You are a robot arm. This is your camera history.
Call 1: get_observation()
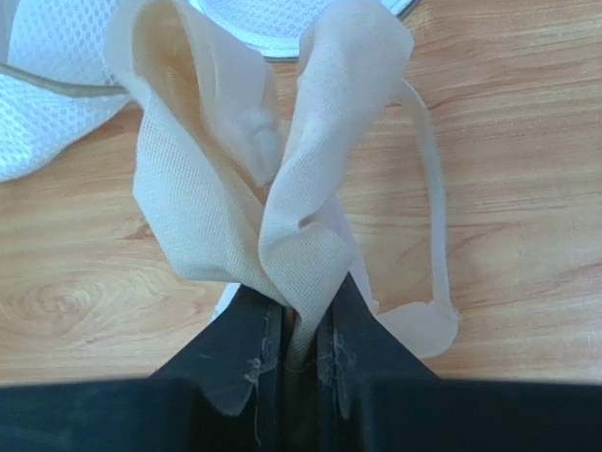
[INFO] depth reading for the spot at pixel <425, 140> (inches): 11.9
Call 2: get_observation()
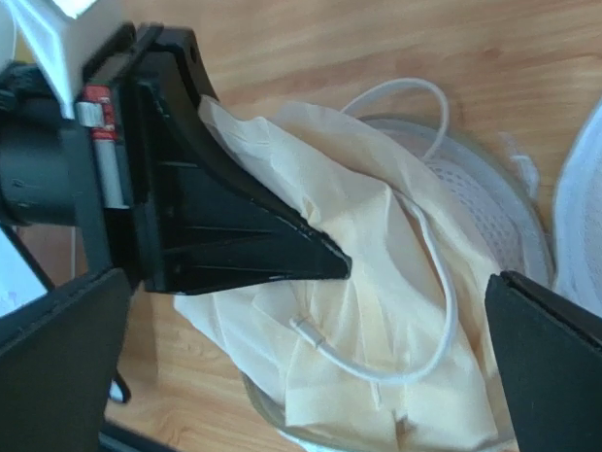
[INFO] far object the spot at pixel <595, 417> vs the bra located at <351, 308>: bra located at <351, 308>
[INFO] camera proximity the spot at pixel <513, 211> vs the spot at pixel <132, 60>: spot at pixel <132, 60>
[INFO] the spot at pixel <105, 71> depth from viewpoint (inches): 7.7
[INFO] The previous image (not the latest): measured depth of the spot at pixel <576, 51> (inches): 11.2
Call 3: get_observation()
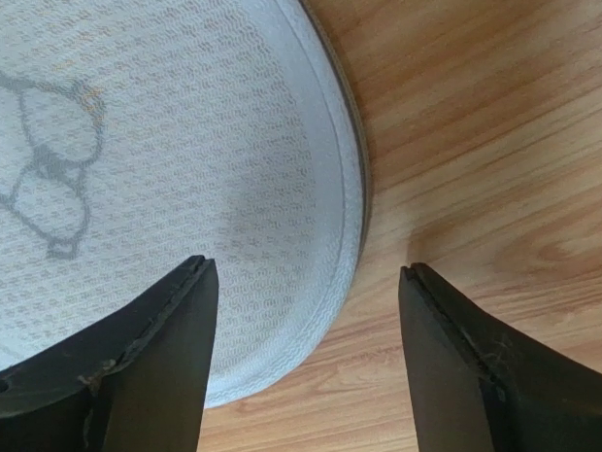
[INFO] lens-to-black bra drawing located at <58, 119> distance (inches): 6.1
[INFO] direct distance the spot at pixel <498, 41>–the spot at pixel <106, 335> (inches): 3.5
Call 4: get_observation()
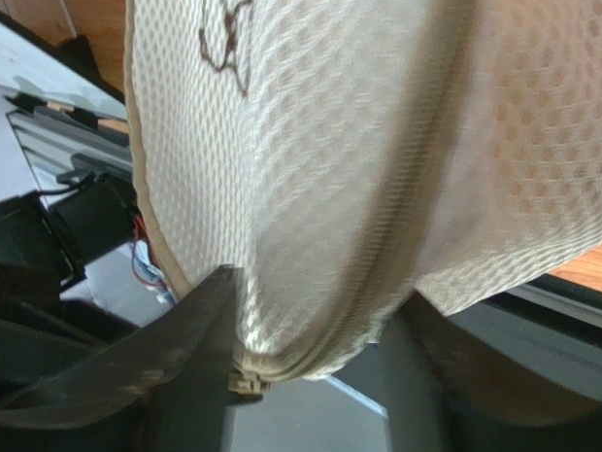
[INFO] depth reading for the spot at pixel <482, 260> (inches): 5.6
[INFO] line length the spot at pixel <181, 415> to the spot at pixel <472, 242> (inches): 3.0
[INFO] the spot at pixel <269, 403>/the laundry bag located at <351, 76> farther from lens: spot at pixel <269, 403>
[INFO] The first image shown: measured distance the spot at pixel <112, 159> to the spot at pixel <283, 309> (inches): 10.8
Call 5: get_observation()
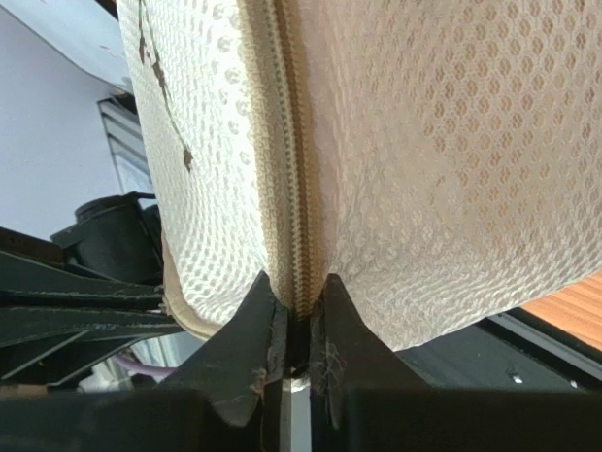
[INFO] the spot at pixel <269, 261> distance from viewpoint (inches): 4.9
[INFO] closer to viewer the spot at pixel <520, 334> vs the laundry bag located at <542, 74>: laundry bag located at <542, 74>
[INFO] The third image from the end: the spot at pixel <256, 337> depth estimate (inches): 6.8
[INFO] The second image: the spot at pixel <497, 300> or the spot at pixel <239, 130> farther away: spot at pixel <239, 130>
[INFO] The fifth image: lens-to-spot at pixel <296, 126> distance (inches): 4.5
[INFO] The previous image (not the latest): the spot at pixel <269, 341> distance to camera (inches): 5.4
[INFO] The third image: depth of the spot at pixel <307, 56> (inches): 5.1
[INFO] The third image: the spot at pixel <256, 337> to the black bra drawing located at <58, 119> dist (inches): 3.0
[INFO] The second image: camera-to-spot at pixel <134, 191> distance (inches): 8.1
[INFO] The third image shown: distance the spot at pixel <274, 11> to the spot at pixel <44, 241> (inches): 3.8
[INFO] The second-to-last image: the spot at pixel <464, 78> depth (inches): 4.4
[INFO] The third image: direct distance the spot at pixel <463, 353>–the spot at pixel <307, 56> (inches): 2.8
